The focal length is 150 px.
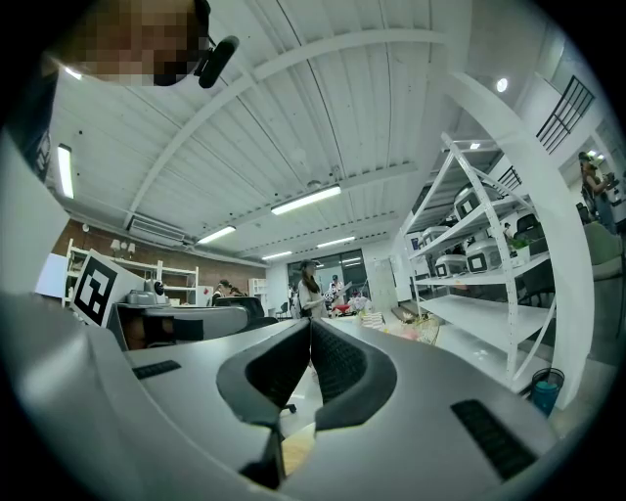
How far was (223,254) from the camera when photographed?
14.769 feet

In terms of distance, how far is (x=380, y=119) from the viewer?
4.548ft

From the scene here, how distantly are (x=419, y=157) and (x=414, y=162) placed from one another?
0.555 feet

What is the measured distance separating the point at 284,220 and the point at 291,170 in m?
1.589

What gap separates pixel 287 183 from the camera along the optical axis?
93.76 inches

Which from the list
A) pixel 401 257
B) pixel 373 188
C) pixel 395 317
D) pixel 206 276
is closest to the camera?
pixel 373 188

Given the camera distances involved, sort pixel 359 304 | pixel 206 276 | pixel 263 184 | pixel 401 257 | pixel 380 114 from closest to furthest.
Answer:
pixel 359 304 < pixel 380 114 < pixel 263 184 < pixel 206 276 < pixel 401 257

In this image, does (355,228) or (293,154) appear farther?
(355,228)

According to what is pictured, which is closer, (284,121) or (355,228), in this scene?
(284,121)

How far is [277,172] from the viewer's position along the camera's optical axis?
83.38 inches

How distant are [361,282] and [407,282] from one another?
62.29 inches

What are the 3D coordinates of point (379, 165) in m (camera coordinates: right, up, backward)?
(1.090, 1.337, -2.165)

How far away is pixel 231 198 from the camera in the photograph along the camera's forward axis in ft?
8.177

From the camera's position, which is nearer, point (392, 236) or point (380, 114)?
point (380, 114)

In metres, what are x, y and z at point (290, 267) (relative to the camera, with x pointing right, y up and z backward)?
(-0.794, -0.757, -5.154)

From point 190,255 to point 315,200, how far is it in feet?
13.520

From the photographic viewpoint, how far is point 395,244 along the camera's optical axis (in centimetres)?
475.9

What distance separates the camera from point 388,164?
2149 mm

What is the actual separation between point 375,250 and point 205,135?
5.245 m

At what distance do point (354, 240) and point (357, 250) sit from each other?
0.388m

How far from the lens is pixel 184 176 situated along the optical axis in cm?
173.0

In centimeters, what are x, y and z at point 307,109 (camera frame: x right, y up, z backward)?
(-6.3, 147.8, -125.3)

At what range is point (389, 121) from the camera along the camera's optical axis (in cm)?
140.4
